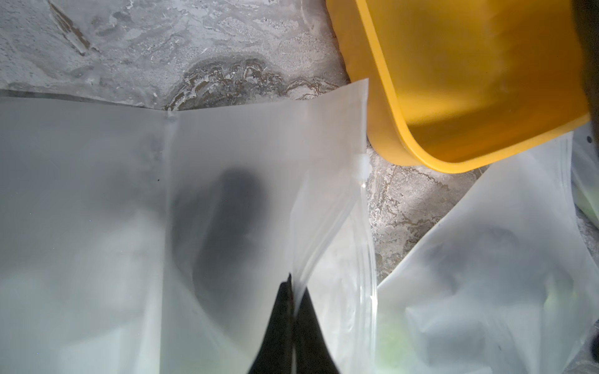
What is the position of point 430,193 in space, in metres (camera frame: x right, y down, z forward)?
(0.155, 0.018, 0.240)

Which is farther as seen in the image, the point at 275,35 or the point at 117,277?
the point at 275,35

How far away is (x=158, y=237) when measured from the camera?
0.593ft

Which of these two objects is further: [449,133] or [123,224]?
[449,133]

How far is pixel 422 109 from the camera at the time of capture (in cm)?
24.2

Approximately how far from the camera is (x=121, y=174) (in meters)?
0.179

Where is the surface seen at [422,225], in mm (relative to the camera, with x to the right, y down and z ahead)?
(143, 51, 235)

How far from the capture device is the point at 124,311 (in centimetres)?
17.1

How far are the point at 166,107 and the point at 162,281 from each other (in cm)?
14.4

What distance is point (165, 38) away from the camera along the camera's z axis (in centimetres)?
19.5

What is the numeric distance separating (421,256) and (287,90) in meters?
0.200

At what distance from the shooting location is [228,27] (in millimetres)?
208

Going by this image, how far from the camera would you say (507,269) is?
8.24 inches

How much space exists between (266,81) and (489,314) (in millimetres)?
299

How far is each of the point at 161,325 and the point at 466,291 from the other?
0.888 ft

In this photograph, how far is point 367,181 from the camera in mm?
225

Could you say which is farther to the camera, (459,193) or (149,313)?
(459,193)
